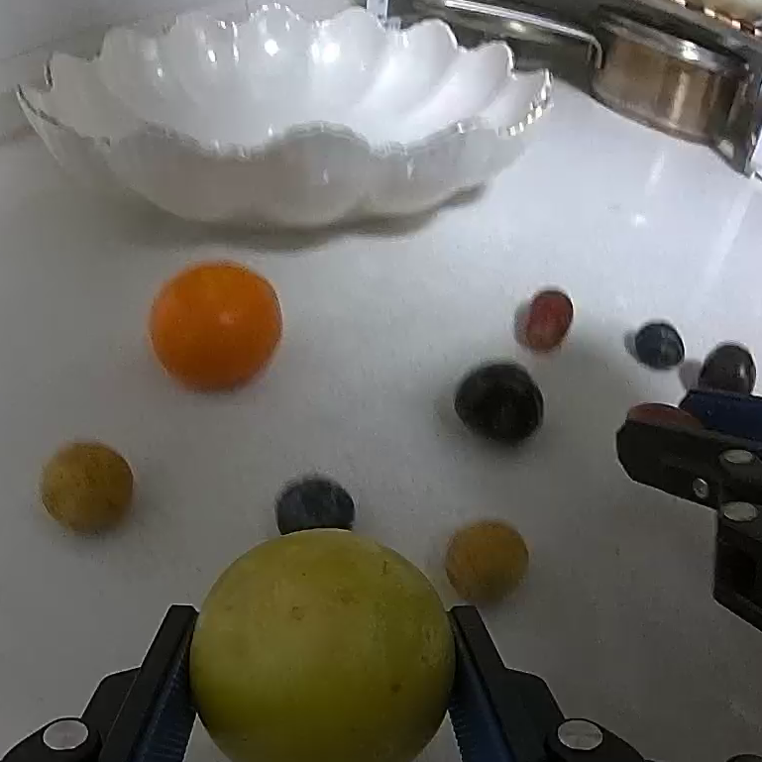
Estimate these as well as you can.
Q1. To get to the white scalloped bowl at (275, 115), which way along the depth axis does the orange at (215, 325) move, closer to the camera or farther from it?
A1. farther

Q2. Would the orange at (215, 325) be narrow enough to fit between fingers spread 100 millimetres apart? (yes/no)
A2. yes

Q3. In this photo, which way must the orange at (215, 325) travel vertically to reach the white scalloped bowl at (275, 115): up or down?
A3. up

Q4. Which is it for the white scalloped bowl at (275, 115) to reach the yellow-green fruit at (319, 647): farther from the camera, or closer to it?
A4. closer

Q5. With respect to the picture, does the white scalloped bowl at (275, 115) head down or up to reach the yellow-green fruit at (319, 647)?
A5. down

